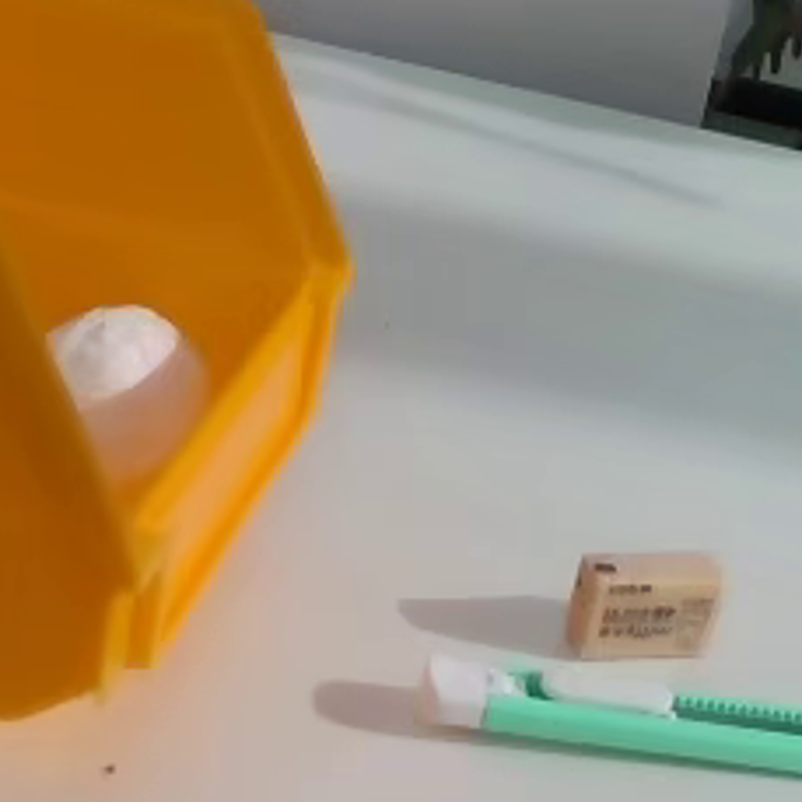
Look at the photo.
If the paper ball is handed over to where the eraser sits, which way does it travel in the image, left or right?
(a) left
(b) right

b

Looking at a see-through print of this image from behind, is the paper ball to the left or right of the eraser?
(a) right
(b) left

a

